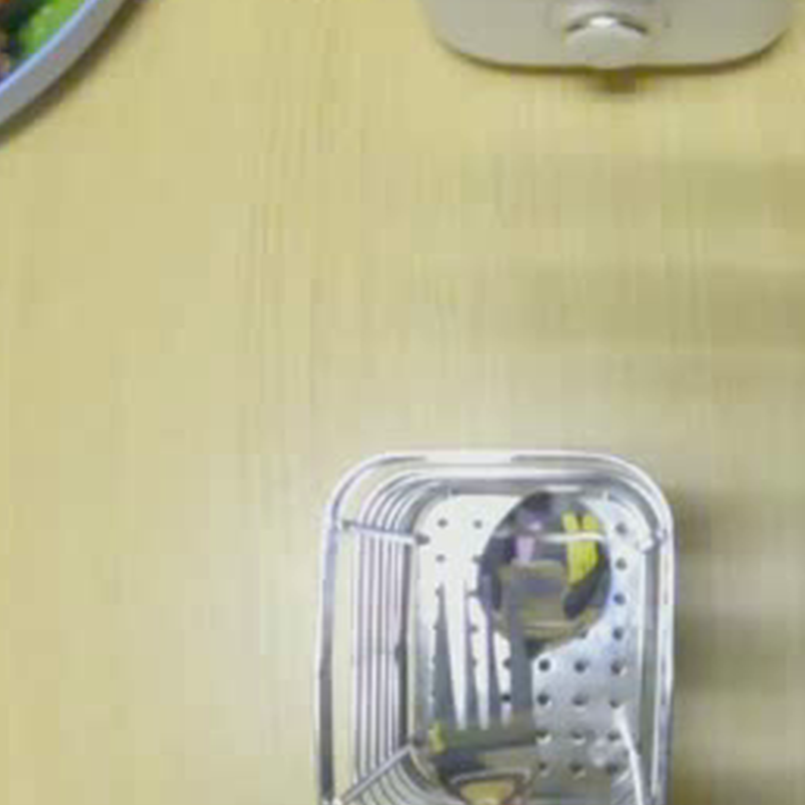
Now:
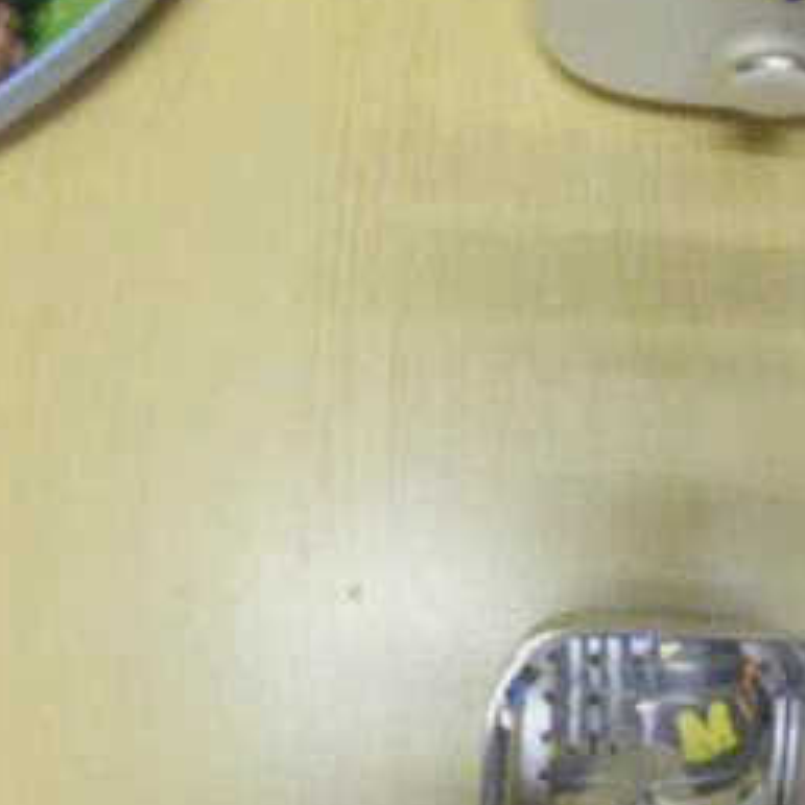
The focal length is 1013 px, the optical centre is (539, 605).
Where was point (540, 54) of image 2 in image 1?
[430, 34]
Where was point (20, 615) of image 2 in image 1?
[20, 531]
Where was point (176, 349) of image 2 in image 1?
[144, 304]
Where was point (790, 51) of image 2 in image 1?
[612, 12]
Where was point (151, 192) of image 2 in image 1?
[122, 178]
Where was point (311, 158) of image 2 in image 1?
[251, 141]
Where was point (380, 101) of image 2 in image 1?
[307, 90]
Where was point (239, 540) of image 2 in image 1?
[196, 458]
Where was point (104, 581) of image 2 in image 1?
[88, 498]
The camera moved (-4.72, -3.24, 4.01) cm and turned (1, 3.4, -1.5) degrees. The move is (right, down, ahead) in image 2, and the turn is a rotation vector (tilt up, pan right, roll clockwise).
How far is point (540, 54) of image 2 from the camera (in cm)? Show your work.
In image 1: (430, 34)
Lens distortion: too large to triangulate
Depth by eye ~ 26.7 cm
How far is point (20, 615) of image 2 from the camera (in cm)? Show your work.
In image 1: (20, 531)
Lens distortion: too large to triangulate
Depth by eye ~ 27.2 cm
